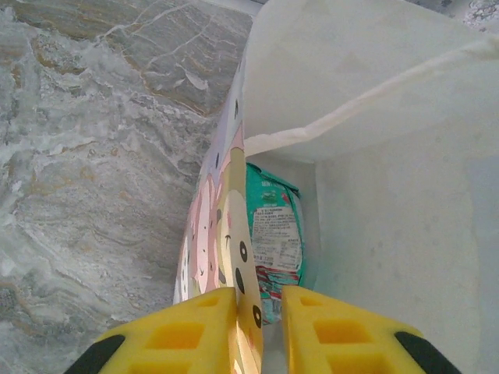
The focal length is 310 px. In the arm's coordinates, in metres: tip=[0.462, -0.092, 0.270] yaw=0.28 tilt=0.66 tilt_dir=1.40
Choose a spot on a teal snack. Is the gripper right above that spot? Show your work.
Teal snack: pixel (274, 234)
Going straight down, the gripper lands at: (257, 302)
Gap right in the image ≈ 0.069 m
Gap up in the image ≈ 0.018 m
Image right, in the arm's axes = (cos(yaw), sin(yaw)) = (cos(0.28), sin(0.28)) = (0.961, 0.276)
Image up, in the arm's axes = (-sin(yaw), cos(yaw)) = (-0.276, 0.961)
Move = gap right × image right + gap up × image up = 0.069 × (0.961, 0.276) + 0.018 × (-0.276, 0.961) = (0.061, 0.036) m
Goal = tip + move = (0.462, -0.092) + (0.061, 0.036) = (0.523, -0.056) m
Length of the move = √(0.061² + 0.036²) = 0.071 m
Lined up (within 0.02 m)? 0.071 ≥ 0.02, so no
